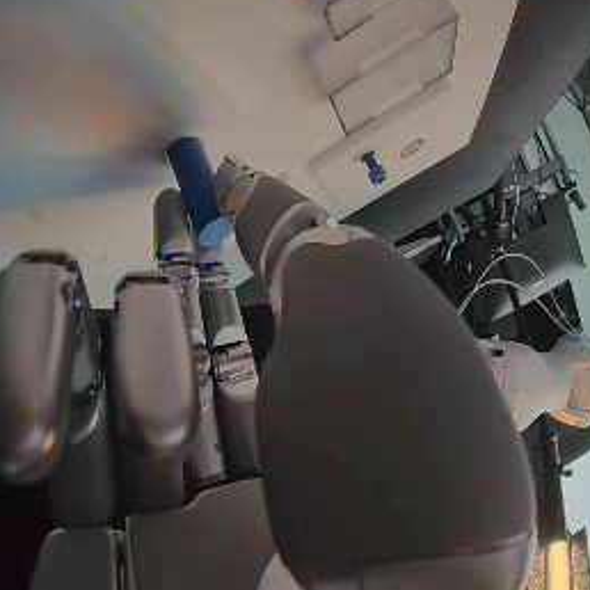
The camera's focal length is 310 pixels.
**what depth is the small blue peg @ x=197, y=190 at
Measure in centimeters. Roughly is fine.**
12 cm

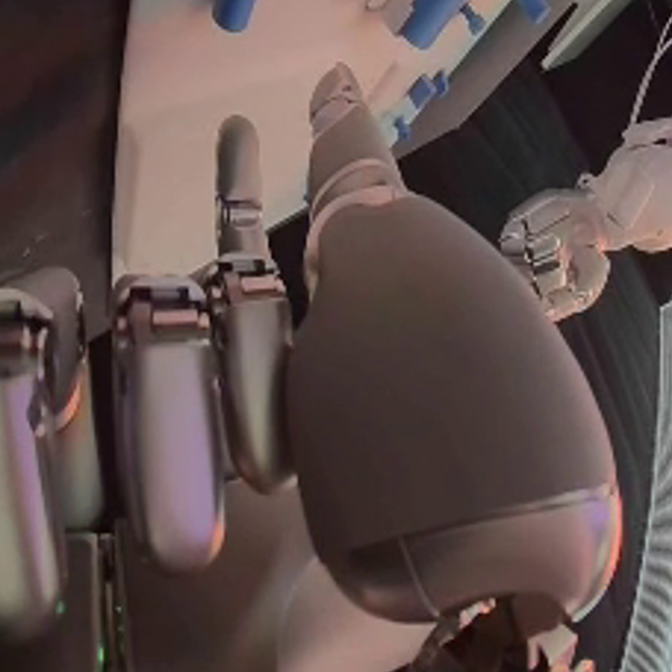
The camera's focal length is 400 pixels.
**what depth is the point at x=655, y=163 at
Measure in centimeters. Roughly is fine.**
31 cm

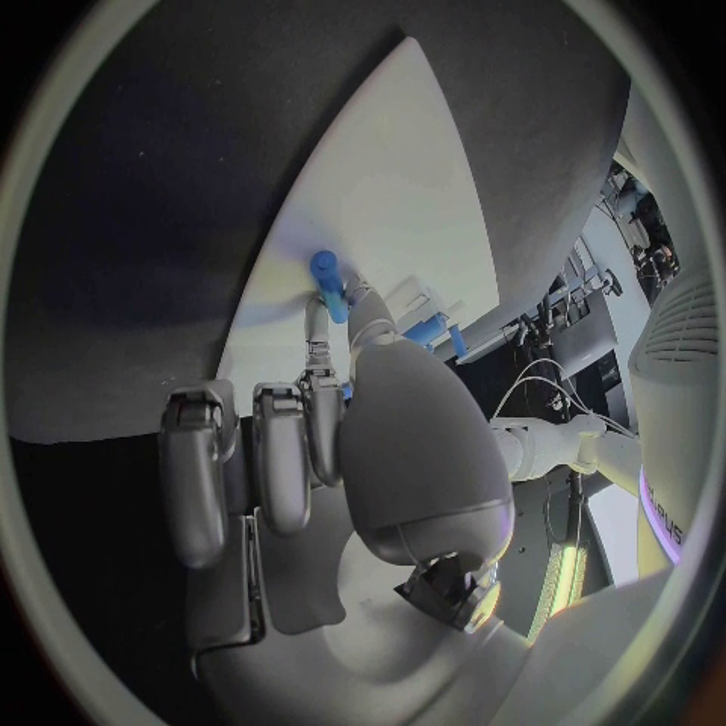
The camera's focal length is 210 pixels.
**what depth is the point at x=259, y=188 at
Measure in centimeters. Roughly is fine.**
6 cm

